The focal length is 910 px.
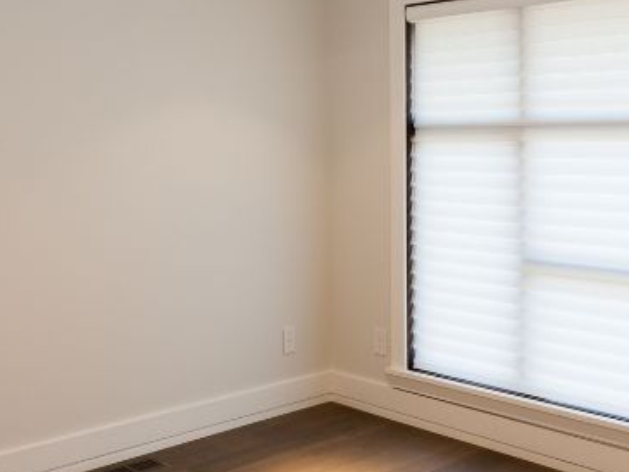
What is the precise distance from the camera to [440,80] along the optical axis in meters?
4.32

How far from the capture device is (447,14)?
4.21 metres

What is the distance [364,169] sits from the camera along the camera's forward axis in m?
4.64

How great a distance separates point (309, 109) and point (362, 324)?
1.15m

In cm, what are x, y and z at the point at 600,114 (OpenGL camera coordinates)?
(116, 50, -377)

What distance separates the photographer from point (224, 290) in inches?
172

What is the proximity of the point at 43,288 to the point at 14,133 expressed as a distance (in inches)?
25.2

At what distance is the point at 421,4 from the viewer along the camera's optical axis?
430 centimetres

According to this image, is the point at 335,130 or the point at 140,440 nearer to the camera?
the point at 140,440

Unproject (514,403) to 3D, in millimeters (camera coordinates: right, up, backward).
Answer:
(864, -731, -4067)

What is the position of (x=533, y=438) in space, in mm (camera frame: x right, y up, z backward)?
(933, -869, -4018)

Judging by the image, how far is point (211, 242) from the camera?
430 centimetres

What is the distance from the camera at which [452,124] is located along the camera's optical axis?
14.1 ft

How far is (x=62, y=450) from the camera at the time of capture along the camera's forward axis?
12.2 ft

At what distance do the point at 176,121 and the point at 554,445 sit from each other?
217 centimetres

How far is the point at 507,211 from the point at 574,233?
336 millimetres

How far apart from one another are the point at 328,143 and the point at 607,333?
174cm

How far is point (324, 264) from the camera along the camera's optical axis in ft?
15.9

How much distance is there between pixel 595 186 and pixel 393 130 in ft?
3.45
